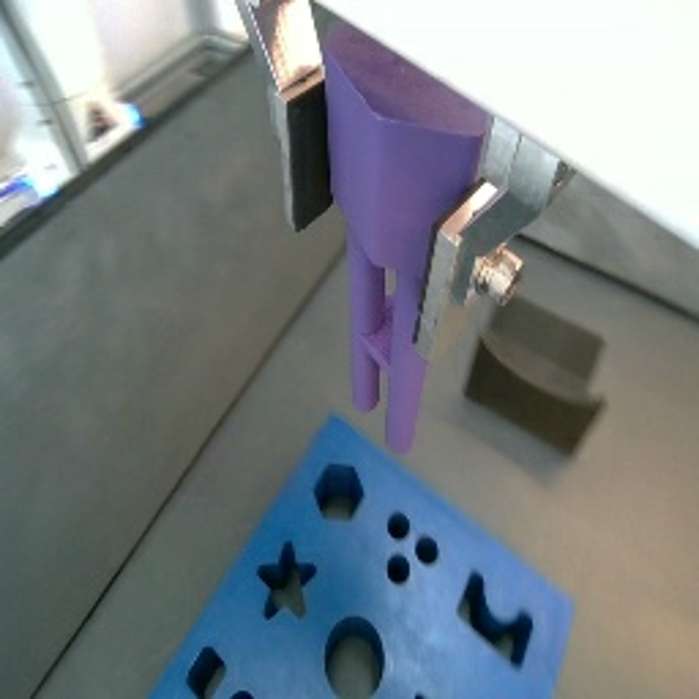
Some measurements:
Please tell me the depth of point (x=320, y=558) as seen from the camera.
34.0 centimeters
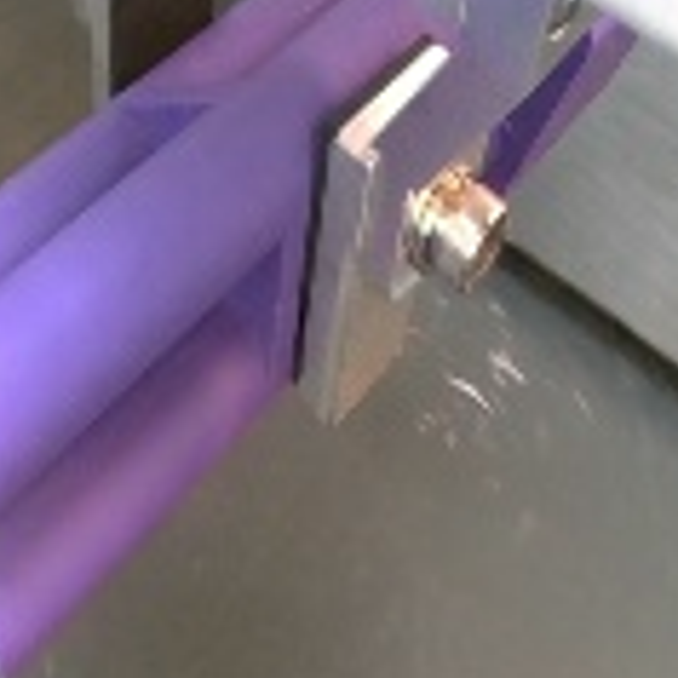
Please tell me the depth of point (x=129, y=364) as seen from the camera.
10.4 centimeters
